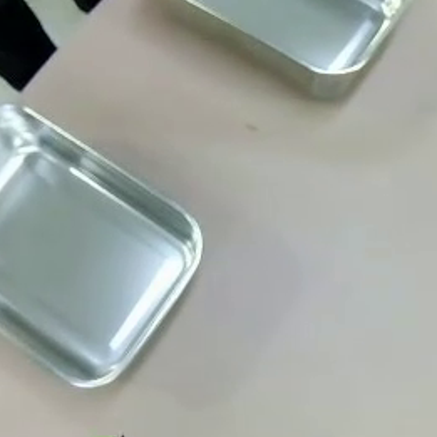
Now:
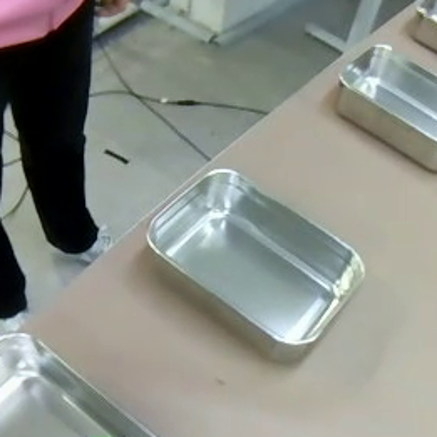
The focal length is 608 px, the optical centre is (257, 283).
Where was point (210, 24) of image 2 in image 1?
out of view
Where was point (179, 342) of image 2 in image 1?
[202, 86]
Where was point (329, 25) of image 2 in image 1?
out of view
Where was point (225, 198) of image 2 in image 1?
out of view
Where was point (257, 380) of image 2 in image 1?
[298, 122]
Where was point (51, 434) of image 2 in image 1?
[62, 215]
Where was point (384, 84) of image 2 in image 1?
out of view
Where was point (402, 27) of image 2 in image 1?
out of view
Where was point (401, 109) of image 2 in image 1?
out of view
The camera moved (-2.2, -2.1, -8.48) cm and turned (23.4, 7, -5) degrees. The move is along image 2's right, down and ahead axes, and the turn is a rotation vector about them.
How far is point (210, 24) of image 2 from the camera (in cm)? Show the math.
Match in image 1: out of view, so can't triangulate
Depth ≈ 216.0 cm
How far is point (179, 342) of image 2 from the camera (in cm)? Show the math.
Match in image 1: (202, 86)
Lens distortion: too large to triangulate
Depth ≈ 54.3 cm
